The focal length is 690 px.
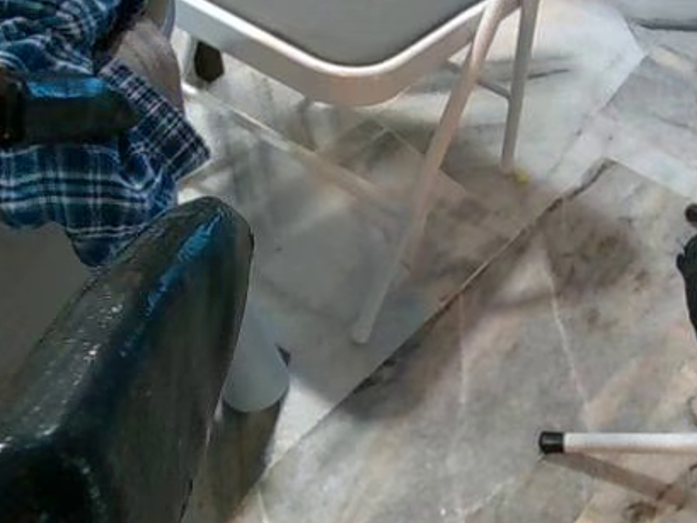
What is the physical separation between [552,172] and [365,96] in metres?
0.583

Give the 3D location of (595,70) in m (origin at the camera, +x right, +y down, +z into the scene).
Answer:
(0.488, -0.377, 1.316)

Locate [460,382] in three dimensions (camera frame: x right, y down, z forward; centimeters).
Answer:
(15.0, 16.1, 92.0)

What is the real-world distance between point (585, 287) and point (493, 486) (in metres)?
0.340

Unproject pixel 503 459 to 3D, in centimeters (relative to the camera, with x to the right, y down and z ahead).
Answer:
(19.3, 24.6, 85.9)

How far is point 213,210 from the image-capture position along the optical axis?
3.62 inches

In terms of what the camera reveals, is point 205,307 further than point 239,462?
No

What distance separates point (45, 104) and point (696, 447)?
769 mm

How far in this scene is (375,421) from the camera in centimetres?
88.9

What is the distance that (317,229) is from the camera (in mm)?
1064

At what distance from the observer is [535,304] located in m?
0.993

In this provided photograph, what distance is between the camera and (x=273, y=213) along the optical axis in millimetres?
1081

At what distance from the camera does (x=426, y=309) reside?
98.4cm

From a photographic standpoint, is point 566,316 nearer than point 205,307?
No

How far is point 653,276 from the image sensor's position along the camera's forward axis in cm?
102.7

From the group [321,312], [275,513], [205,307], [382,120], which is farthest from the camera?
[382,120]

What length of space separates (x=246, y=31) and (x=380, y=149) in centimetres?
51.1

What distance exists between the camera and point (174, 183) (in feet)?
1.247

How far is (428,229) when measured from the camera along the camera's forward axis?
106.8 cm

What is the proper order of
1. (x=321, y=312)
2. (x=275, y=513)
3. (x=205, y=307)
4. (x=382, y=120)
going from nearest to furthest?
1. (x=205, y=307)
2. (x=275, y=513)
3. (x=321, y=312)
4. (x=382, y=120)

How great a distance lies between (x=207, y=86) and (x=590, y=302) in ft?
2.487

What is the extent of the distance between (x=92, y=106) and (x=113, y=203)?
44 mm

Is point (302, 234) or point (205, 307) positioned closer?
point (205, 307)
